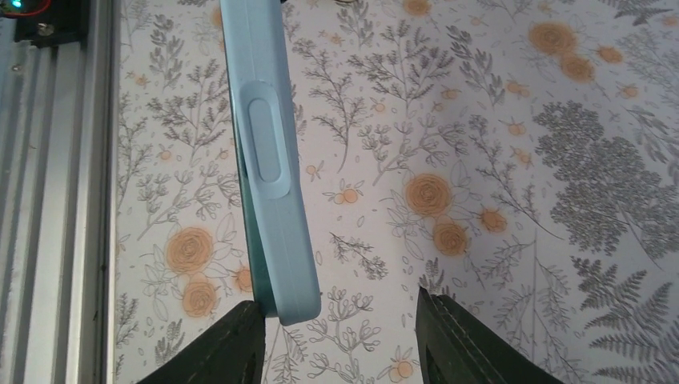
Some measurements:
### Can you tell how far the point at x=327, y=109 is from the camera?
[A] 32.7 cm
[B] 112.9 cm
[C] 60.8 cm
A

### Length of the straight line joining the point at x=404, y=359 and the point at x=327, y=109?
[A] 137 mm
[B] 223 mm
B

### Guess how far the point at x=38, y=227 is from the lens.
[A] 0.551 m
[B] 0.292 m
B

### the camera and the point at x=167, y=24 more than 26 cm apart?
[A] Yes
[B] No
A

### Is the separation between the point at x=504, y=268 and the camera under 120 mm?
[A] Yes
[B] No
B

